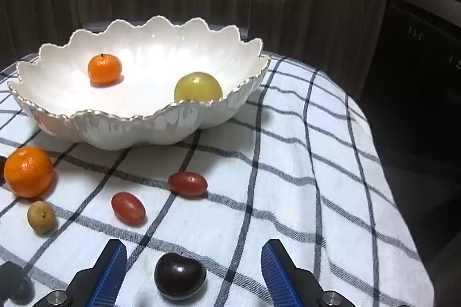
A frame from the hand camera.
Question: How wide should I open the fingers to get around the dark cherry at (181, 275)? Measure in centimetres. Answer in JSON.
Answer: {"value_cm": 2.7}

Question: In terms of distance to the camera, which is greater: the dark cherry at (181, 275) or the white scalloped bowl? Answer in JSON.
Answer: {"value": "white scalloped bowl"}

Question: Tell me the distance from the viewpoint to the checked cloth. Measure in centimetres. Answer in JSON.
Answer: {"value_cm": 22.5}

